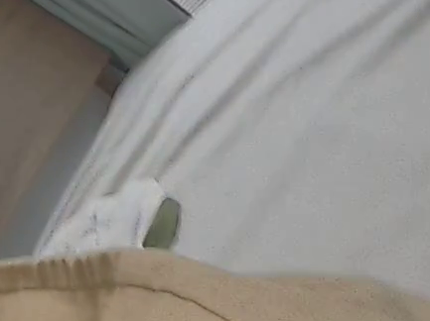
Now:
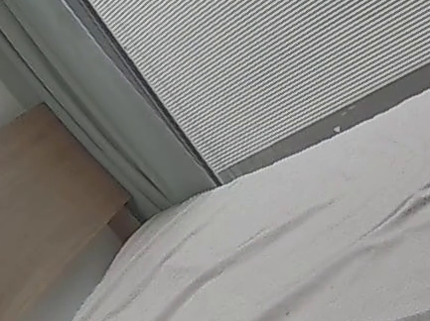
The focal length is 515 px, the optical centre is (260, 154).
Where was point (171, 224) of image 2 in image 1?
[152, 62]
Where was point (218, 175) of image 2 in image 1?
[189, 9]
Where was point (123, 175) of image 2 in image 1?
[99, 32]
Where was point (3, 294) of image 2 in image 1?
[10, 165]
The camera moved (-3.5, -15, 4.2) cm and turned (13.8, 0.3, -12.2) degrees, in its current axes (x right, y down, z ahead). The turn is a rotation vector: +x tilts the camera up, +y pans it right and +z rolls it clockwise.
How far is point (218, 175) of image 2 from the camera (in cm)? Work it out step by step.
In image 1: (189, 9)
Lens distortion: small
Without the rotation = (189, 9) rotated by (-13.8, -0.3, 12.2) degrees = (207, 124)
Disparity in y = 124 - 175 = -51 px
Pixels from centre = 124 - 154 = -30 px
Depth = (focal length * move down - pixels from centre * move ahead) / disparity = (515 * (-15) - (-30) * 4.2) / (-51) = (-7725 - (-126)) / (-51) = -7599 / (-51) = 149.0 cm
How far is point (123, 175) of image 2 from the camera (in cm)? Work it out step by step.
In image 1: (99, 32)
Lens distortion: too large to triangulate
Estimated depth ≈ 148.7 cm
